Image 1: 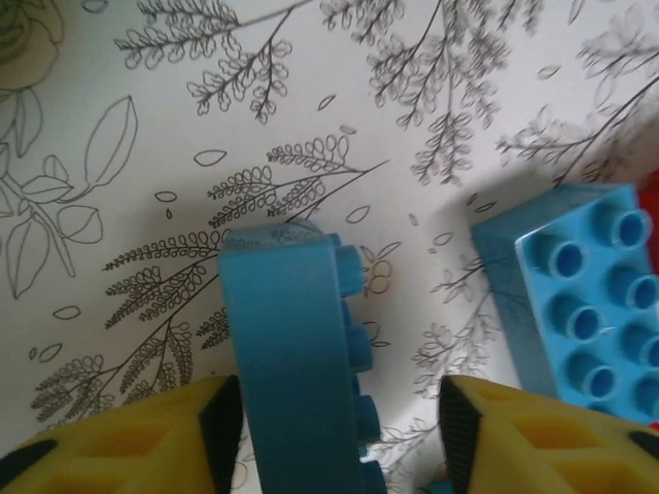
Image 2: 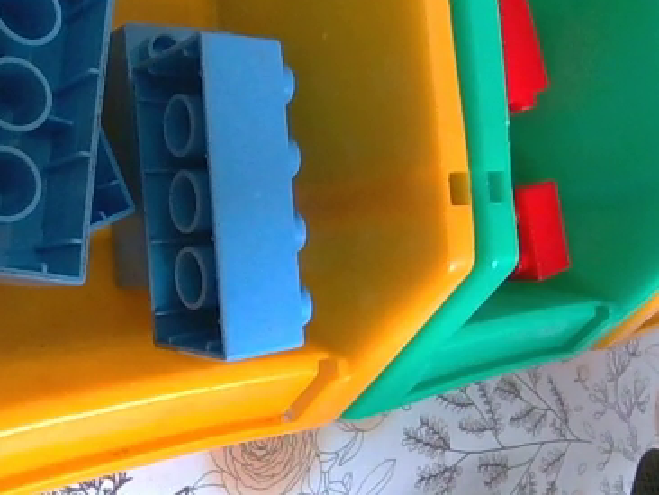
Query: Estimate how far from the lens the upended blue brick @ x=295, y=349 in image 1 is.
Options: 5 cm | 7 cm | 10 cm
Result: 7 cm
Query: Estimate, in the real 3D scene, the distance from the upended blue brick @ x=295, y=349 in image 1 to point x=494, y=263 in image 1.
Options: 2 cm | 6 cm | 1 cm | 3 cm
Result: 6 cm
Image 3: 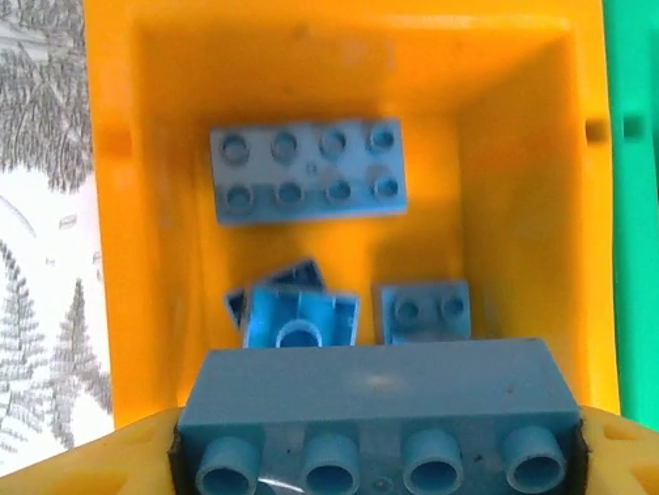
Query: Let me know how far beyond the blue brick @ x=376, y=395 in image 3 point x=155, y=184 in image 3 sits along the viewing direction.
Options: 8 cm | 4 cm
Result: 4 cm
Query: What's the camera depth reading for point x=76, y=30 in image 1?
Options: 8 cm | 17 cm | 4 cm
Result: 8 cm
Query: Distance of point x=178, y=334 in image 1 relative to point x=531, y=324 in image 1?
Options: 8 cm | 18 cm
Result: 8 cm
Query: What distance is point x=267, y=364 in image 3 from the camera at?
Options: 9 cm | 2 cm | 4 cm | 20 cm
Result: 9 cm
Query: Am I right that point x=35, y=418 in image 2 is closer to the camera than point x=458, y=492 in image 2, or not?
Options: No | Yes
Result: Yes
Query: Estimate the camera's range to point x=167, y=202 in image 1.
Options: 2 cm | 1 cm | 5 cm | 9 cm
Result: 9 cm
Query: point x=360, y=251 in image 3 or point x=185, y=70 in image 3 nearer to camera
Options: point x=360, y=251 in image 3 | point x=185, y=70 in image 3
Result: point x=185, y=70 in image 3
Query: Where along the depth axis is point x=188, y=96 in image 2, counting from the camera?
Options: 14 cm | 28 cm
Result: 14 cm
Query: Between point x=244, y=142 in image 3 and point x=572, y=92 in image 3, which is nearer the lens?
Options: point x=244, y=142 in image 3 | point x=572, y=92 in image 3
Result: point x=572, y=92 in image 3
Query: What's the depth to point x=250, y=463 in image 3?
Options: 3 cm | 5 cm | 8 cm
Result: 8 cm
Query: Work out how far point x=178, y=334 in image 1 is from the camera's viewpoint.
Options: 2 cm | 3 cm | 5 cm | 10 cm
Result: 10 cm
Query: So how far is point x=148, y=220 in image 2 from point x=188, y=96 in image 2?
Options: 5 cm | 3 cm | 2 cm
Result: 3 cm
